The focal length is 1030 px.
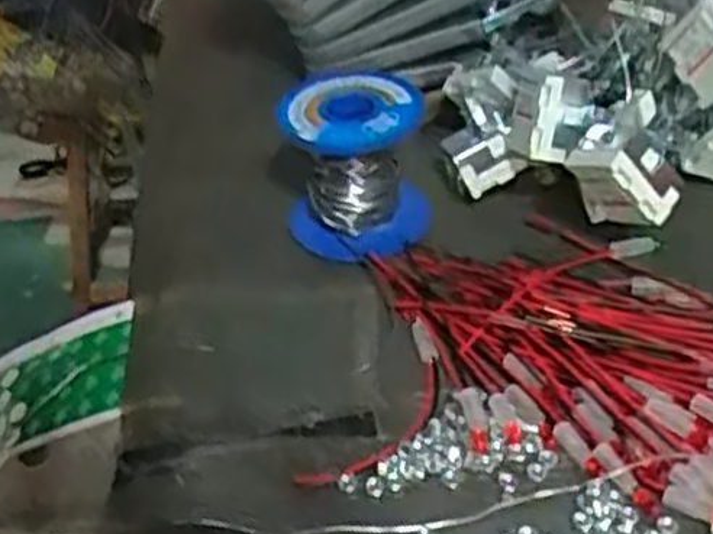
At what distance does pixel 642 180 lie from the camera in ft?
1.30

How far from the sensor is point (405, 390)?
1.293ft

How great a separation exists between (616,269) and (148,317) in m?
0.20

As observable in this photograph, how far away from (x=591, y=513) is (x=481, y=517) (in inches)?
1.44

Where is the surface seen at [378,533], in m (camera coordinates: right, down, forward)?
(0.007, 0.089, 0.341)

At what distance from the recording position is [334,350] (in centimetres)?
41.3

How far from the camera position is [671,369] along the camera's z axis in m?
0.38

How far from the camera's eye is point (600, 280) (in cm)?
43.1

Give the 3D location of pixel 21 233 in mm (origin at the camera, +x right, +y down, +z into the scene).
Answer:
(-562, -56, 1736)

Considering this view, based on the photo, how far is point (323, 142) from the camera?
43.1cm

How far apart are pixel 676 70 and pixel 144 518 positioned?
295mm

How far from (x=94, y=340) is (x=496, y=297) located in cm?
17.2

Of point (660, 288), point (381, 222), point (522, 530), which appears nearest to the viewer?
point (522, 530)

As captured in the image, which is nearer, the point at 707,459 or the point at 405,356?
the point at 707,459

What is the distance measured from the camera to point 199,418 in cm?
39.1

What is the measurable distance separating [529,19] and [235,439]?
31.9 cm

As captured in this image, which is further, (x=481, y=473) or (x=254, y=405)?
(x=254, y=405)

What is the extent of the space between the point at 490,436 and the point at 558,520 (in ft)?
0.13

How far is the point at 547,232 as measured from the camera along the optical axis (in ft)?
1.53

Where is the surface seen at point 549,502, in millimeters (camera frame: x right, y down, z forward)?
(65, 80, 346)

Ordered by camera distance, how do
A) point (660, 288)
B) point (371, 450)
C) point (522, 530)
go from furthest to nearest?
point (660, 288)
point (371, 450)
point (522, 530)

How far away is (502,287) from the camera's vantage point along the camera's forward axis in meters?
0.43

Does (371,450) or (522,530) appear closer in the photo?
(522,530)
